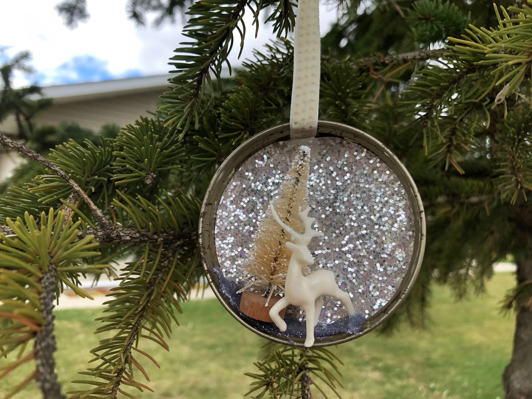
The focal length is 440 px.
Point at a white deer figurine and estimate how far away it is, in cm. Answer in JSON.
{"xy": [306, 284], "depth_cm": 13.3}
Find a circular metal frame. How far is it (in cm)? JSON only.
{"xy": [282, 137], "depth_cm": 14.4}
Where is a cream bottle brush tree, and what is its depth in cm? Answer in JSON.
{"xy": [275, 235], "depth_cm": 14.3}
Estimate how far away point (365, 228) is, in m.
0.15
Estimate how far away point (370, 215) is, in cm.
14.6
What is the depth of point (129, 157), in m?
0.14
